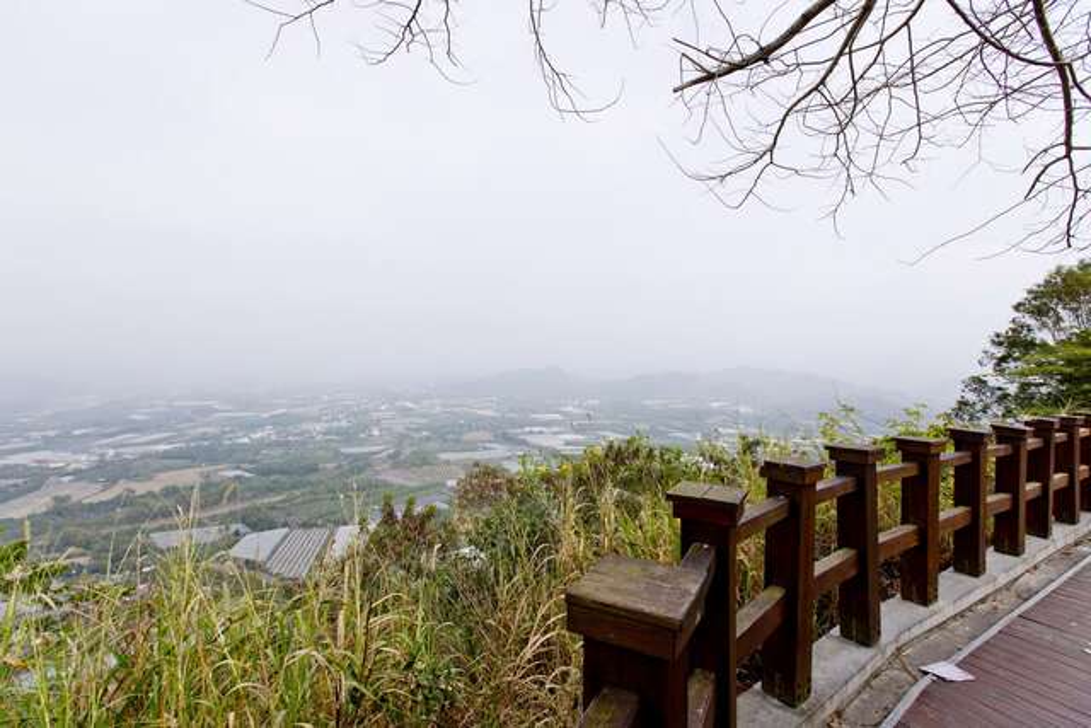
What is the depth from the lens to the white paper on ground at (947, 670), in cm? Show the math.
Edge pixels: (928, 664), (973, 679)
Real size parallel to the image plane ≈ 20.2 cm
Size in pixels = √((973 - 928)² + (679 - 664)²) = 47 px
Focal length ≈ 500 px
Distance = focal length · real size / size in pixels = 500 · 20.2 / 47 = 214.9 cm
